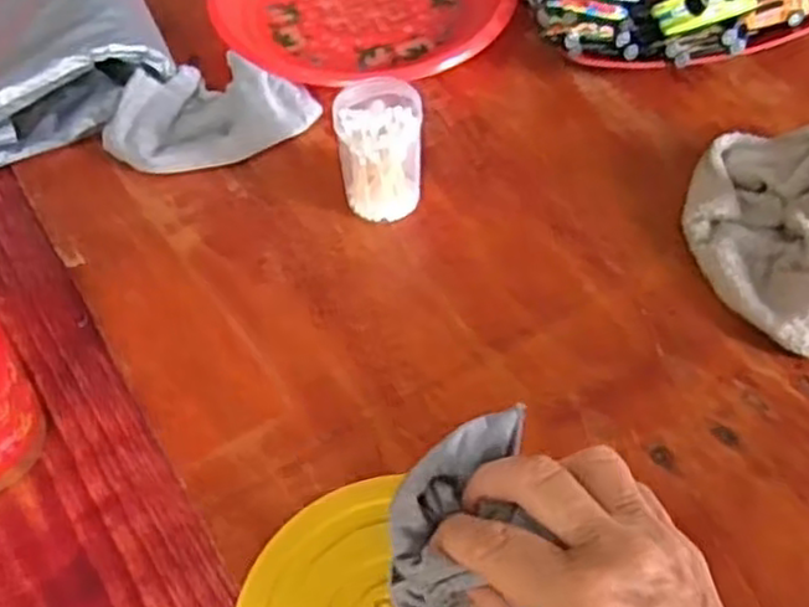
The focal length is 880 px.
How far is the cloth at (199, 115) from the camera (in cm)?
61.4
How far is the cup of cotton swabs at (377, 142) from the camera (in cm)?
55.7
